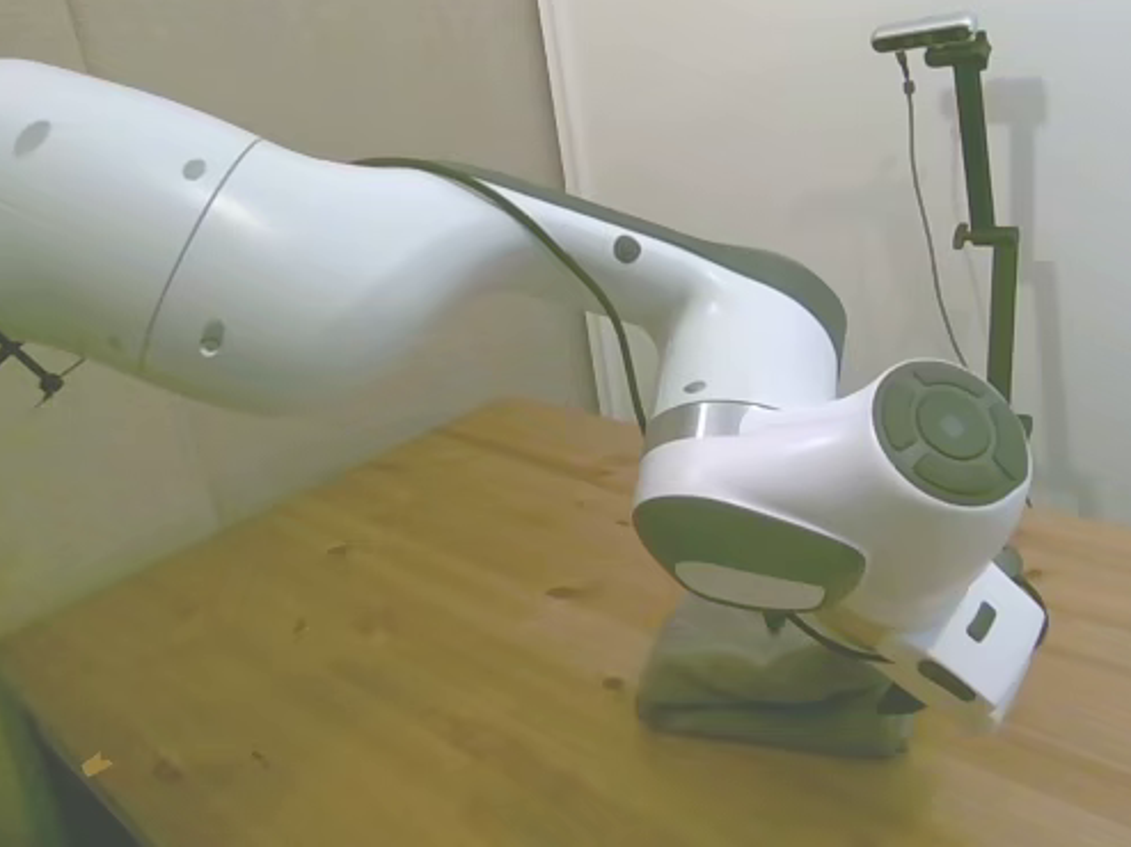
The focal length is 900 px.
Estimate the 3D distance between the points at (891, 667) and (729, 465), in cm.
23.4
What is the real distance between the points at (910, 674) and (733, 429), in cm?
23.4
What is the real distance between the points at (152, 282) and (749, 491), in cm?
25.2
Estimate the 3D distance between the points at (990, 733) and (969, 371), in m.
0.243
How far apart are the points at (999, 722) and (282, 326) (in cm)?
42.0
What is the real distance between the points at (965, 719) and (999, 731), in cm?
2.8
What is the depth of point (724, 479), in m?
0.400
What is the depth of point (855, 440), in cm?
38.2
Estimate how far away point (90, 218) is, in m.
0.317
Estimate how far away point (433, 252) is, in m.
0.374
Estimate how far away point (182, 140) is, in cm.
33.9
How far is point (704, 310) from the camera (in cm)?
46.4
